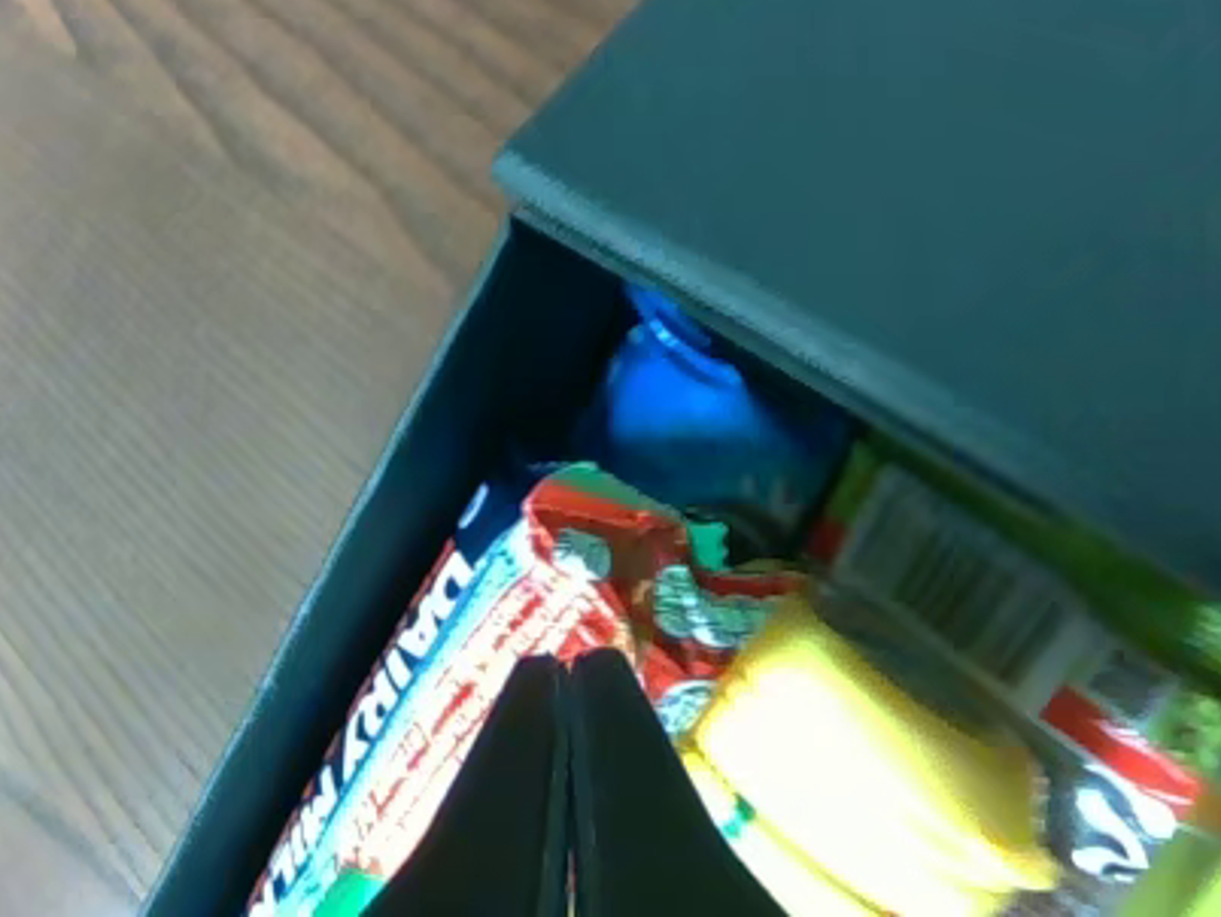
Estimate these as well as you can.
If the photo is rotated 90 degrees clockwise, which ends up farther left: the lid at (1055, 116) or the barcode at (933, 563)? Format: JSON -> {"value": "the barcode"}
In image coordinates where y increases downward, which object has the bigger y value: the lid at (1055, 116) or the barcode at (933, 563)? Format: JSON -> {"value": "the barcode"}
